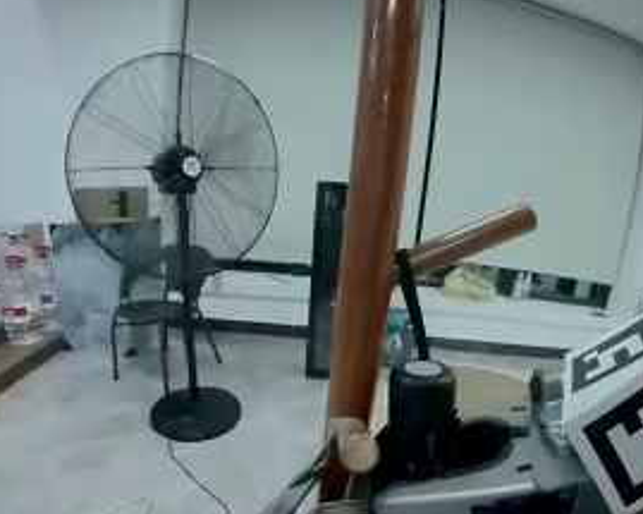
How far back from the lens is the spot at (582, 247), in meters? Tell me briefly.
=> About 2.5 metres from the camera.
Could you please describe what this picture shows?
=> The picture shows a room with a brown wooden post with pegs in the foreground beside dark and grey equipment, and a black pedestal fan, a chair, clear bottles and pale window blinds in the background.
Which object has the greater depth, the spot at (603, 118) or the fan at (170, 178)? Answer in a sentence.
=> That would be the spot at (603, 118).
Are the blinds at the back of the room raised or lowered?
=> The blinds are mostly lowered.
Tell me how far into the scene the pole at (397, 89) sits, measured from the camera. Use meters. Answer in a sentence.
=> That's 0.2 metres.
How much distance separates the camera from the spot at (338, 82), in meters? Tell me briefly.
=> Looks like 2.4 metres.
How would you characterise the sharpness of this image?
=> The image is somewhat soft and lacks fine detail.
